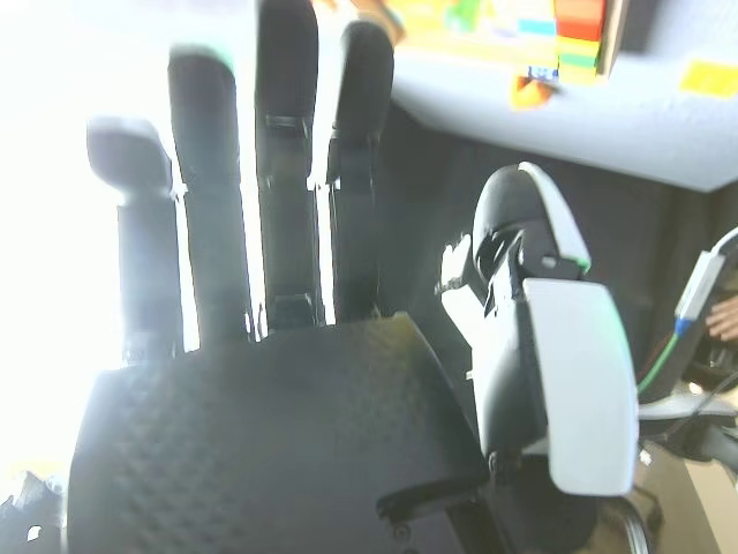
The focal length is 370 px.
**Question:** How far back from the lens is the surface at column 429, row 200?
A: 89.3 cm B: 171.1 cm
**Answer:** A

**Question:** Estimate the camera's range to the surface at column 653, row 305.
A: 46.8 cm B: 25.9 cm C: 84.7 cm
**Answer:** C

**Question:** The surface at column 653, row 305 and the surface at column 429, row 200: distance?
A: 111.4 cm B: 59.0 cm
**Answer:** B

